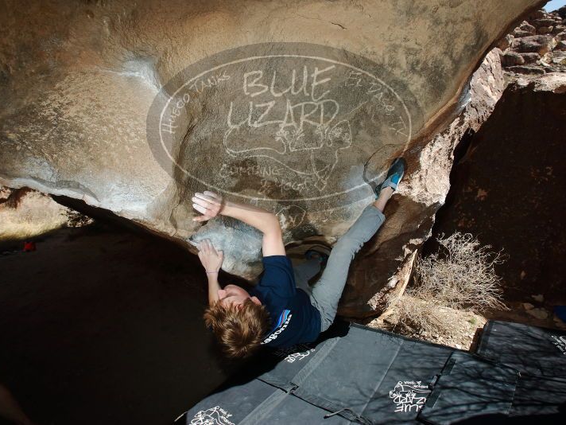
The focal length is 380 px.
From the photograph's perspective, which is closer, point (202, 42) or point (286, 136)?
point (202, 42)

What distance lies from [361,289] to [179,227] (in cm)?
151

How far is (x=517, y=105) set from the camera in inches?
127

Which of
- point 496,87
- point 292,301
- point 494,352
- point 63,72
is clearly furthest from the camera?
point 496,87

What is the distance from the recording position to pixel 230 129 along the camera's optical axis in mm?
1974

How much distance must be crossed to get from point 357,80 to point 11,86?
1518 millimetres

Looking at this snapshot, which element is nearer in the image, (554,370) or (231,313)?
(231,313)

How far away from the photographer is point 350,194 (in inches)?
88.6

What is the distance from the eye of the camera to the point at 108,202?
6.28 feet

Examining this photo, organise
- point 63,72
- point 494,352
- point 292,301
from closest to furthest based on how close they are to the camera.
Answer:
point 63,72
point 292,301
point 494,352

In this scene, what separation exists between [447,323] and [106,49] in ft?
10.0

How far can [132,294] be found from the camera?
402 centimetres

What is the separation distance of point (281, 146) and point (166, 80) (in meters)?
0.68

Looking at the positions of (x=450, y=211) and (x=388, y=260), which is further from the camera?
(x=450, y=211)

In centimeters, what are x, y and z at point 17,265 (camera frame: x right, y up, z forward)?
(-313, -62, 448)

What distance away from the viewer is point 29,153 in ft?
5.85

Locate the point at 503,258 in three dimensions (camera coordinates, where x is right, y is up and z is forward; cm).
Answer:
(203, -42, 344)

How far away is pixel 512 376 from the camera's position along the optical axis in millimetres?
2110

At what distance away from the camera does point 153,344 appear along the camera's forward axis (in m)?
3.41

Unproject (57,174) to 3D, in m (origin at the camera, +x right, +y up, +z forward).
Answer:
(-1.10, 0.18, 1.84)

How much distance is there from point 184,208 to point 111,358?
1943 mm

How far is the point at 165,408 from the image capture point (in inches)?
114

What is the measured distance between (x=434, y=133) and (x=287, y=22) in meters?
1.01
